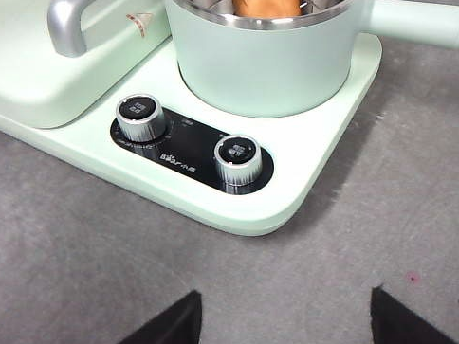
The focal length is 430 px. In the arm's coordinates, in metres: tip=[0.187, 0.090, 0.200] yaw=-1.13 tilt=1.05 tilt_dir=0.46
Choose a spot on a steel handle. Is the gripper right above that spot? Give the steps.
Steel handle: pixel (67, 4)
Spot straight below the gripper: below the image
Gap right in the image ~ -0.160 m
Gap up in the image ~ 0.252 m
Image right, in the arm's axes = (cos(yaw), sin(yaw)) = (cos(-1.13), sin(-1.13)) = (0.427, -0.904)
Image up, in the arm's axes = (-sin(yaw), cos(yaw)) = (0.904, 0.427)
Move = gap right * image right + gap up * image up = -0.160 * (0.427, -0.904) + 0.252 * (0.904, 0.427) = (0.159, 0.252) m
Goal = tip + move = (0.187, 0.090) + (0.159, 0.252) = (0.346, 0.342) m
Distance to move = sqrt(0.159**2 + 0.252**2) = 0.298 m
Lined up (within 0.02 m)? 0.298 >= 0.02, so no
